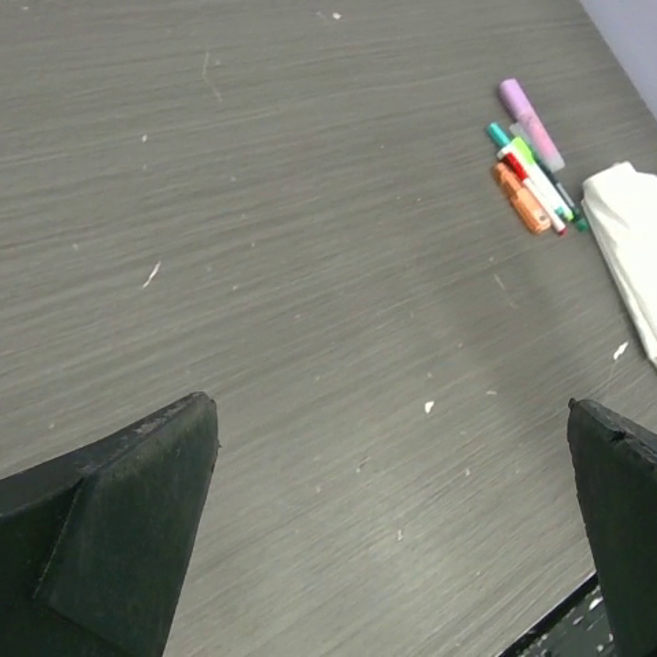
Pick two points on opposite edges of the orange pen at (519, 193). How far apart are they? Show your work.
Actual size ≈ 8.6 cm
Edge pixels: (498, 162), (544, 230)
Size in pixels = √((544 − 498)² + (230 − 162)²) = 82 px
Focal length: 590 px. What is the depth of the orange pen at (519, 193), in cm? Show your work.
Depth = focal length × actual size ÷ size in pixels = 590 × 8.6 ÷ 82 = 61.9 cm
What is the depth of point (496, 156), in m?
0.63
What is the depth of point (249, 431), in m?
0.43
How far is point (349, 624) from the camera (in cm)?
41.1
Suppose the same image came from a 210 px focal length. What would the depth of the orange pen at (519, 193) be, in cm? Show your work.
Depth = focal length × actual size ÷ size in pixels = 210 × 8.6 ÷ 82 = 22.0 cm
